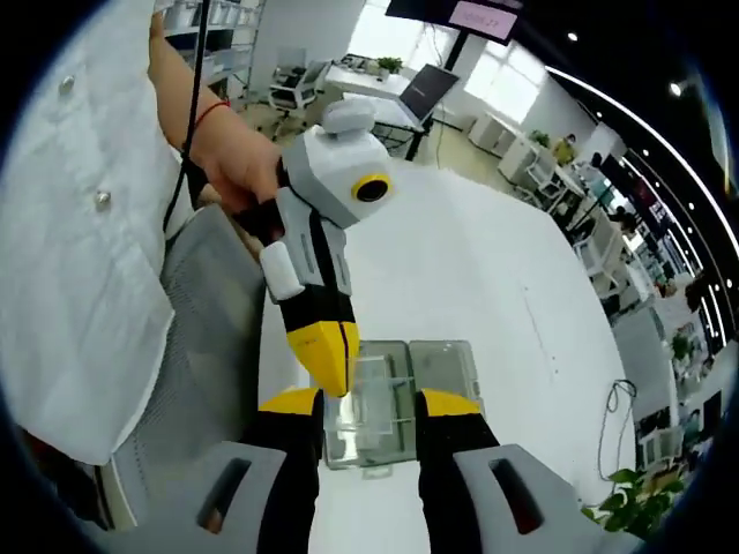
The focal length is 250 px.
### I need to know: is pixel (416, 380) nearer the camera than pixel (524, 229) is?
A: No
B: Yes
B

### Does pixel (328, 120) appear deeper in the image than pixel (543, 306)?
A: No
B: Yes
A

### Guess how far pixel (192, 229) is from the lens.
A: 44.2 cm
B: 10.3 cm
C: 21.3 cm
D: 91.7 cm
C

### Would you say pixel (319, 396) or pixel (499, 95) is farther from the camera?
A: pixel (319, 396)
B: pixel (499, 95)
B

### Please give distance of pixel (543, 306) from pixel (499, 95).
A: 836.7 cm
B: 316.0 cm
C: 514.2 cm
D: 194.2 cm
C

